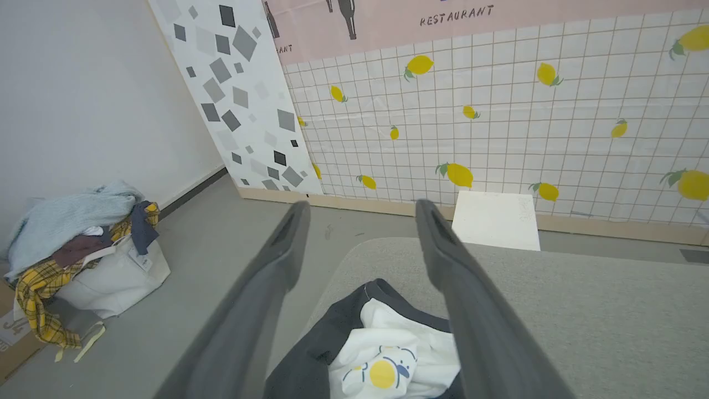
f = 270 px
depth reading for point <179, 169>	156.4cm
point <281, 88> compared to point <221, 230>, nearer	Point <281, 88>
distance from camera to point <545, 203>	83.0cm
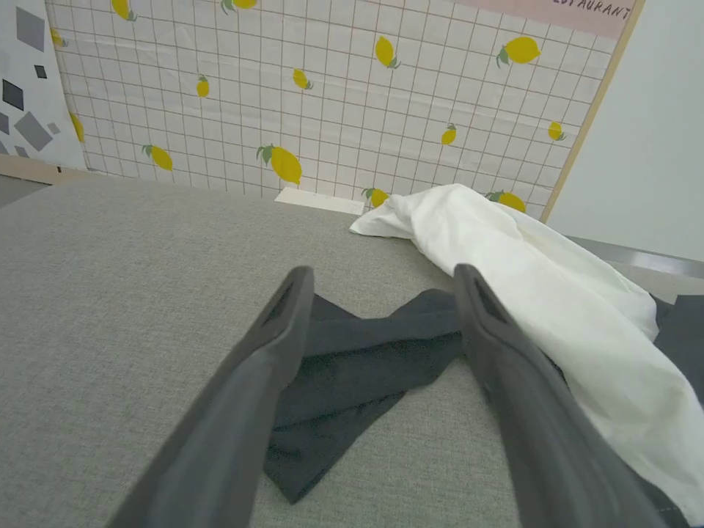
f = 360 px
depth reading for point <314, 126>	85.8cm
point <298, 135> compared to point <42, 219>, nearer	Point <42, 219>
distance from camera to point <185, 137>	92.2cm
